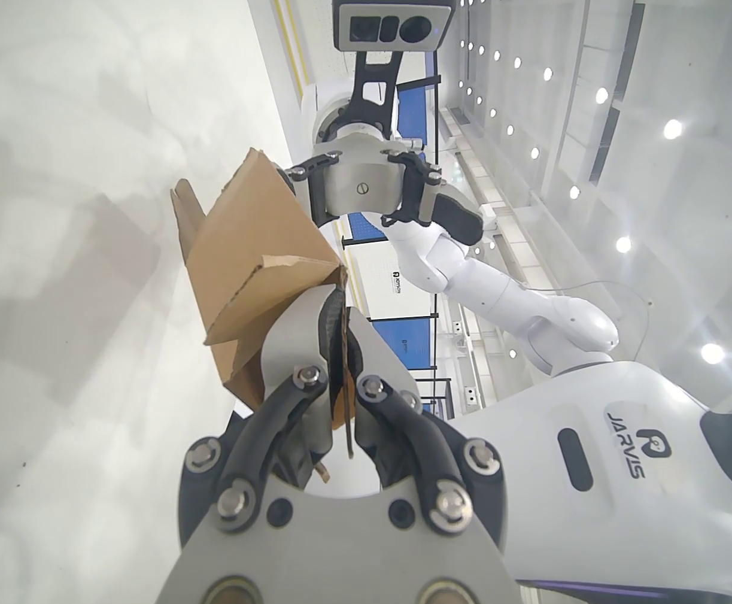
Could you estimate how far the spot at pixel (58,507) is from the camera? Around 141 millimetres.
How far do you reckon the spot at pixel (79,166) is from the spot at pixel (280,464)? Looks like 247 millimetres.
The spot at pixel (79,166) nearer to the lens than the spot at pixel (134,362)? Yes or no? Yes
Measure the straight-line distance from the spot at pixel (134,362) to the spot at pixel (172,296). I'd say 71 millimetres.
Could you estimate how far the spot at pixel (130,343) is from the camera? It's about 208 millimetres away.
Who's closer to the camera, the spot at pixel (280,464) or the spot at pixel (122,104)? I'd say the spot at pixel (280,464).
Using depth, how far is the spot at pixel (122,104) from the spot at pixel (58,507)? Roughly 298 millimetres.
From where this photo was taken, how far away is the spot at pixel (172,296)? The camera is 256 millimetres from the spot at pixel (172,296).
